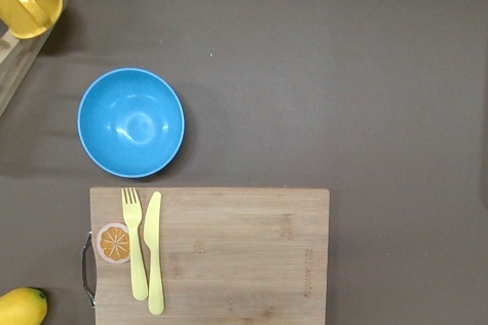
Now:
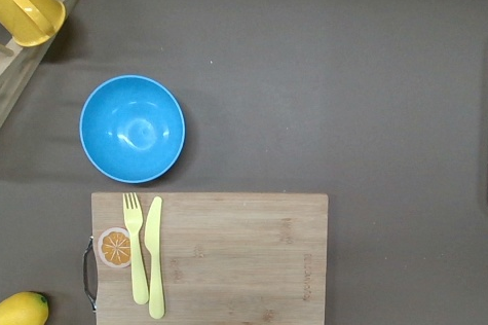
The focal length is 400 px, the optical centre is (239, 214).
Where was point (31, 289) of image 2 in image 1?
[29, 285]
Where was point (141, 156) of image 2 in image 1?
[140, 151]
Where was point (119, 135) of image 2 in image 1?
[118, 129]
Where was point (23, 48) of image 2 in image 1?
[19, 40]
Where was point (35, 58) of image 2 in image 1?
[32, 50]
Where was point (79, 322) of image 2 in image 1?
[78, 318]
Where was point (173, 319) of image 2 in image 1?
[172, 315]
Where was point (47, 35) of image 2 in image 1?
[44, 27]
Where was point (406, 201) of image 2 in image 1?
[408, 196]
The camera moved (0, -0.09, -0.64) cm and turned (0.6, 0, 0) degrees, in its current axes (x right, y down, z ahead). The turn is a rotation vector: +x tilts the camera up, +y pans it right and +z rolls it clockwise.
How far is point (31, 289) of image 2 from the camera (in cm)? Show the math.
Same point in image 1: (29, 285)
Lens distortion: small
Without the rotation = (29, 285) rotated by (-0.6, 0, 0) degrees = (29, 289)
Shift in x = 29 − 31 = -2 px, too small to triangulate
Depth ≈ 58.4 cm
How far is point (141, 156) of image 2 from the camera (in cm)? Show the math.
Same point in image 1: (140, 151)
Lens distortion: small
Without the rotation = (140, 151) rotated by (-0.6, 0, 0) degrees = (140, 155)
Shift in x = 140 − 141 = -1 px, too small to triangulate
Depth ≈ 54.5 cm
